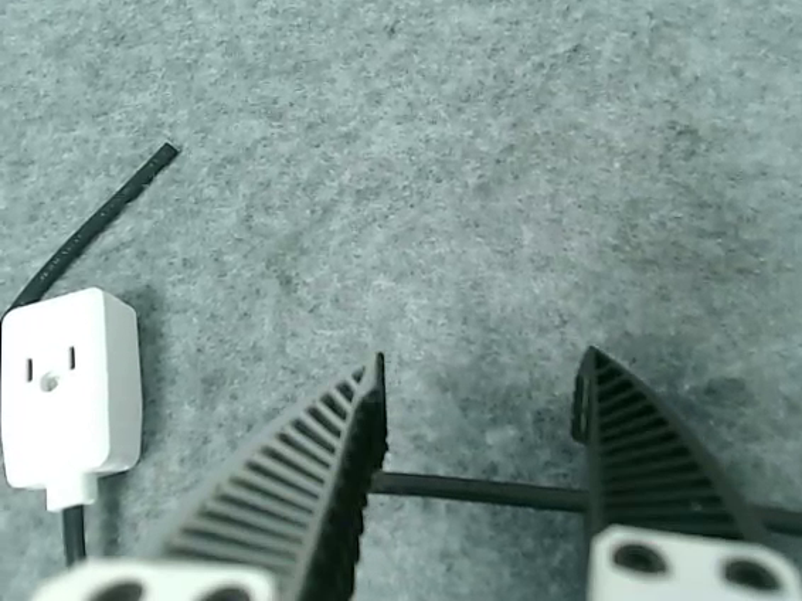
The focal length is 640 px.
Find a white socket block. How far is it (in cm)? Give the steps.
Pixel: (71, 410)
Endpoints: (70, 294), (70, 505)
Size in pixels = 505 - 294 = 211 px
True size: about 5.5 cm
Distance from the camera = focal length * true size / size in pixels = 640 * 5.5 / 211 = 16.7 cm
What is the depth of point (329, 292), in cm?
18.8
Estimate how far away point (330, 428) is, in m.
0.10
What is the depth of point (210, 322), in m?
0.19
